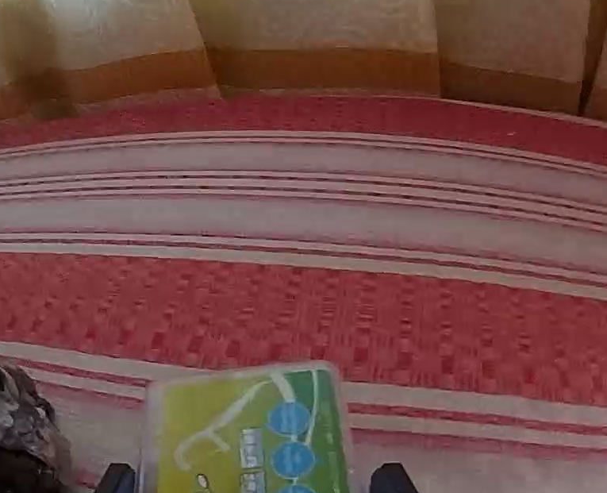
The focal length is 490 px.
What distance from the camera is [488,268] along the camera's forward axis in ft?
0.604

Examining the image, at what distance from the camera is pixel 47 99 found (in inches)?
13.90

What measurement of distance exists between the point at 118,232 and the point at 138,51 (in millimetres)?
164

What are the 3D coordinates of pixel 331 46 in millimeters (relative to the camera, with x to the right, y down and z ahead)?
(20, -133, 303)

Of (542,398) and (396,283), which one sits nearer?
(542,398)

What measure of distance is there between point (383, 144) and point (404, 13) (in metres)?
0.094

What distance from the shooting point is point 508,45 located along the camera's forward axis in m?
0.286

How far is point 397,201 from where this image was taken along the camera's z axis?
22.1 centimetres

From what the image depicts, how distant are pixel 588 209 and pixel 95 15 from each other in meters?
0.321

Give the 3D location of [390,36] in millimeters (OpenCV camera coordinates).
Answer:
(57, -137, 291)

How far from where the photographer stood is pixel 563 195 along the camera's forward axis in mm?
227

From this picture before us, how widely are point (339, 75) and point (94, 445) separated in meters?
0.271

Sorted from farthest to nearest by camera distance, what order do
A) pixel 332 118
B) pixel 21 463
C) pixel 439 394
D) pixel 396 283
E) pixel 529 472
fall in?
pixel 332 118 > pixel 396 283 > pixel 439 394 > pixel 529 472 > pixel 21 463

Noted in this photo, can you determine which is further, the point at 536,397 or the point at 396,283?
the point at 396,283

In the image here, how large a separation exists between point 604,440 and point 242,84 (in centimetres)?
30.3

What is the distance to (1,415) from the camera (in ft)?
0.338

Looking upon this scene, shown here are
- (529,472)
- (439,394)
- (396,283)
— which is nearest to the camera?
(529,472)

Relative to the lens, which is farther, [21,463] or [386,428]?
[386,428]

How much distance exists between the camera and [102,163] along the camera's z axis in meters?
0.276

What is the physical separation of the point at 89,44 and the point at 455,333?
1.011 ft

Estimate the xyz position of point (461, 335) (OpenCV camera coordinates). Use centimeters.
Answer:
(5.4, 2.8, 15.8)

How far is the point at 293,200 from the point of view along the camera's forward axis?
226 mm

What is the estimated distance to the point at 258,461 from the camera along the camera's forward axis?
97mm
